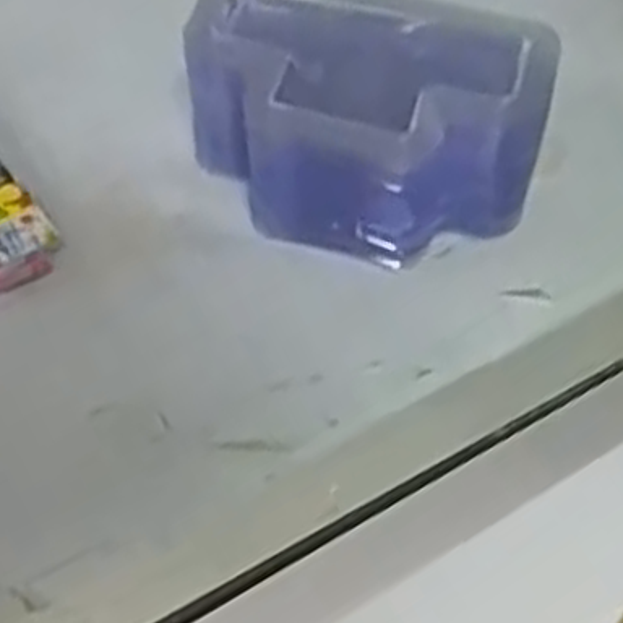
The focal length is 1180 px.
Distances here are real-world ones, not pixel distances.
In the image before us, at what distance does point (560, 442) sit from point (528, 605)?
0.070m

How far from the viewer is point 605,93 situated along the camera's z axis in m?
0.543

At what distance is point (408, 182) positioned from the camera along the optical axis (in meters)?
0.455

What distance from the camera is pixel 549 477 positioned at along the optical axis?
42.4 cm

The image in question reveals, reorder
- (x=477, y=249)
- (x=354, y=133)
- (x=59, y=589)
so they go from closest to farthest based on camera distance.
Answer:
(x=59, y=589), (x=354, y=133), (x=477, y=249)

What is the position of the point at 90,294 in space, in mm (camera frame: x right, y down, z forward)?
(-88, -7, 474)

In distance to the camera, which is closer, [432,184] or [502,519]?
[502,519]

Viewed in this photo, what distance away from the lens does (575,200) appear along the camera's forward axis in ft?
1.676

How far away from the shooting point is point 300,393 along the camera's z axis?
0.447 m

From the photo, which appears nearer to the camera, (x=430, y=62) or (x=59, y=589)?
(x=59, y=589)

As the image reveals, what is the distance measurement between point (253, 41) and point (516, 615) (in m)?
0.237

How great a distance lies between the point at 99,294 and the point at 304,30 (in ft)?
0.432

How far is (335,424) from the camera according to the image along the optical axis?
441mm

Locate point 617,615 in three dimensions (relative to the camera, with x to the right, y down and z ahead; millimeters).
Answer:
(102, 101, 387)

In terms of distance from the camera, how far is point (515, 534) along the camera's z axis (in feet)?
1.341

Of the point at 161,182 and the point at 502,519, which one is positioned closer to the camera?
the point at 502,519

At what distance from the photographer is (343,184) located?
1.511 ft

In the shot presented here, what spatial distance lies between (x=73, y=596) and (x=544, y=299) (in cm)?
21.8

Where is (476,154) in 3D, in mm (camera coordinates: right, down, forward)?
(62, -59, 455)

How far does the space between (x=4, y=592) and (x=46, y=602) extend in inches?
0.60

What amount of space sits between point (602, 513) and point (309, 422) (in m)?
0.111

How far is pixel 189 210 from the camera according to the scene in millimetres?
502

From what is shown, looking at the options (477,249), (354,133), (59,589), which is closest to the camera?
(59,589)
